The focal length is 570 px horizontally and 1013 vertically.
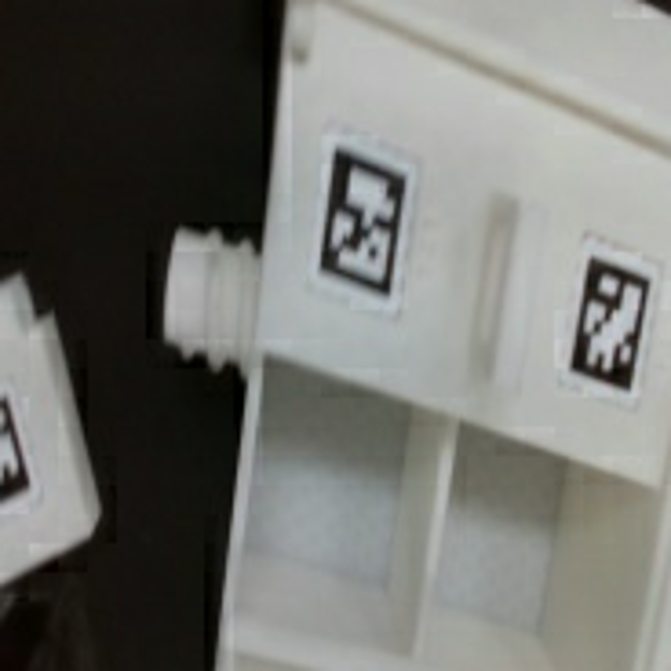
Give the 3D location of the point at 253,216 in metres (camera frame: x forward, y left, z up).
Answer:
(0.208, 0.029, 0.024)

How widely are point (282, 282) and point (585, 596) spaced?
0.133m

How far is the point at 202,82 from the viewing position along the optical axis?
20.1 centimetres

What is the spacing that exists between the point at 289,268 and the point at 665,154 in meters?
0.109

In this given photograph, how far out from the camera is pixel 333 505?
221 millimetres

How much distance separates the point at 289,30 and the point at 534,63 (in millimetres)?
66

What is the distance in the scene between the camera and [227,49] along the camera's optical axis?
7.87 inches

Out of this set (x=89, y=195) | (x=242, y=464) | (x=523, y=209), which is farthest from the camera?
(x=89, y=195)

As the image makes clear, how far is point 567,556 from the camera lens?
8.80 inches

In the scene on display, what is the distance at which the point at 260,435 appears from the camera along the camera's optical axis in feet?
0.708

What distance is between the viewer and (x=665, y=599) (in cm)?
17.6

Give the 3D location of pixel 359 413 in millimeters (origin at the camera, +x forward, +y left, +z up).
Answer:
(218, -9, -17)

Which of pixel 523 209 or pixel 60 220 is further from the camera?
pixel 60 220

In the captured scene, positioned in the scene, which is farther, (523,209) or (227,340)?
(227,340)

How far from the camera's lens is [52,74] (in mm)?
196

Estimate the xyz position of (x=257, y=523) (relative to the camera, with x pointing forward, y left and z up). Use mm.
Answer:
(219, 30, -40)

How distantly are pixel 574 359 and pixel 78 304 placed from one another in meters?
0.165

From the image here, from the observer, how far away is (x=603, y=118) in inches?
6.25

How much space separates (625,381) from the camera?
168mm

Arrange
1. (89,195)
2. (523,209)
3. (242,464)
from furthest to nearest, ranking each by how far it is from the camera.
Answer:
(89,195) > (242,464) > (523,209)

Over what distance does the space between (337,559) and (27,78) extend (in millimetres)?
144

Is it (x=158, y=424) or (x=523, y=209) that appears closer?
(x=523, y=209)

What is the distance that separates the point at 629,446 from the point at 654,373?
14 mm
